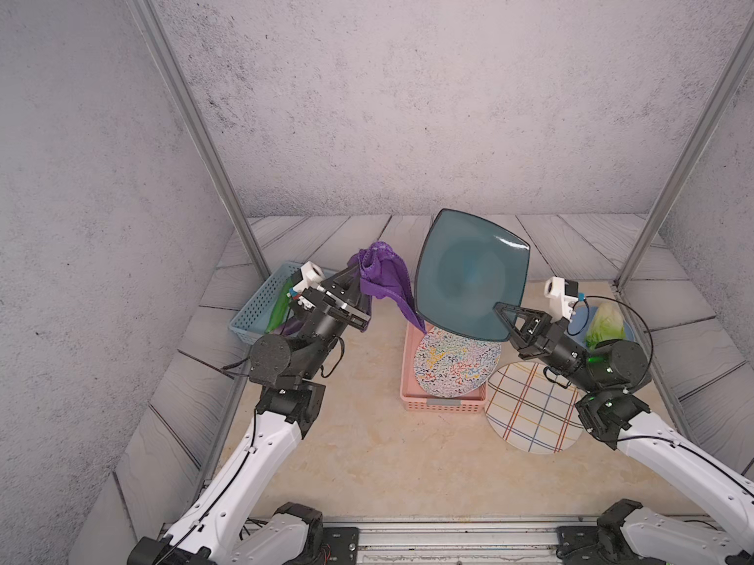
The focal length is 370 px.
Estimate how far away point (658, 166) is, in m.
0.973
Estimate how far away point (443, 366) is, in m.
0.992
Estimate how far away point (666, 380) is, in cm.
105.0
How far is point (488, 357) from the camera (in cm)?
94.2
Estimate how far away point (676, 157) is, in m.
0.949
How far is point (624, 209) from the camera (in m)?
1.068
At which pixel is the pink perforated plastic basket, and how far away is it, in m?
(413, 399), 0.889 m
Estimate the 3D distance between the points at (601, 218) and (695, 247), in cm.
24.8
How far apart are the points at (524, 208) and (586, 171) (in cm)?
18.1
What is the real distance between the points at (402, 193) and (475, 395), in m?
0.577
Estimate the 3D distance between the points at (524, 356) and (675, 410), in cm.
65.2
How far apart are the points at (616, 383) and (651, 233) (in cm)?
76.8
